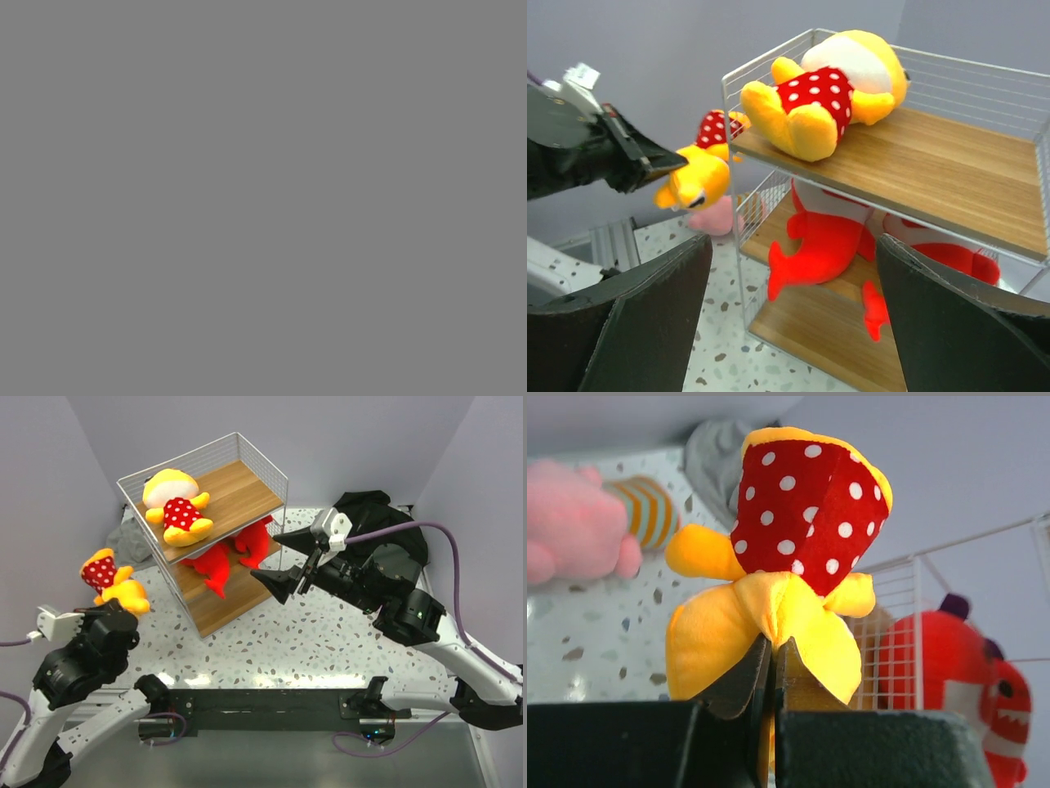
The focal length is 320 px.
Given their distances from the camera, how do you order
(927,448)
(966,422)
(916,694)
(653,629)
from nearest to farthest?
1. (916,694)
2. (653,629)
3. (966,422)
4. (927,448)

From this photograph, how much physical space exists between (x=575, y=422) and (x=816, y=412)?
1.645 ft

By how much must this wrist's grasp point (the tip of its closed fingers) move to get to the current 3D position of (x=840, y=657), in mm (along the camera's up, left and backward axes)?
(-7, -31, -8)

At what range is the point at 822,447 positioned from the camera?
0.510 feet

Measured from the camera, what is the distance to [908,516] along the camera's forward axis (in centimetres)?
69.3

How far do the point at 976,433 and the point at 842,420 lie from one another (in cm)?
25.9

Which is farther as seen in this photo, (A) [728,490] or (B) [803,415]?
(B) [803,415]

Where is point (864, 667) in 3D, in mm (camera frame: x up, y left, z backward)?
(-62, -61, -271)

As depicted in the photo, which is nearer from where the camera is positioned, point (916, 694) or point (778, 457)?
point (778, 457)

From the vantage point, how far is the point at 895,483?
0.68 m

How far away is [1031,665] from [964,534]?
336 mm

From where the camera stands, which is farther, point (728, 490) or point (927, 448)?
point (927, 448)

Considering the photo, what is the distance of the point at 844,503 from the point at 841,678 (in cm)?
8.5

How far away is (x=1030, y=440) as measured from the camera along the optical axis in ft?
1.77

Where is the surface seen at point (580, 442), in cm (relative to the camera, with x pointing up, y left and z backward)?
(18.0, 25.1, -37.1)

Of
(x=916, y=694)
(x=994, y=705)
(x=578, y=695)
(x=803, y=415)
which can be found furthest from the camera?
(x=803, y=415)

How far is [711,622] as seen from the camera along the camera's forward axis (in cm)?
13.8

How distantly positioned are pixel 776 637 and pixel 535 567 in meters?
0.26

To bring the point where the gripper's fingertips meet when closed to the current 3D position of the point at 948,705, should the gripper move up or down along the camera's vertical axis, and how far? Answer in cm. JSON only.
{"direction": "down", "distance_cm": 6.4}

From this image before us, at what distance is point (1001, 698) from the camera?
1.123 feet

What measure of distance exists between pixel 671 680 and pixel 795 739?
0.404 feet

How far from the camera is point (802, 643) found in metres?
0.14

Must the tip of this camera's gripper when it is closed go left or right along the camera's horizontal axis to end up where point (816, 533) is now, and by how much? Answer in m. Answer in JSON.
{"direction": "right", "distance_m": 0.019}

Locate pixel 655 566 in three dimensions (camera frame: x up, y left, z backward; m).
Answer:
(0.039, 0.188, -0.431)

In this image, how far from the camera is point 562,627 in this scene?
338 millimetres

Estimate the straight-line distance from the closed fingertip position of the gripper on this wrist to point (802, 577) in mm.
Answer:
35

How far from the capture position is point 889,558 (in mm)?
758
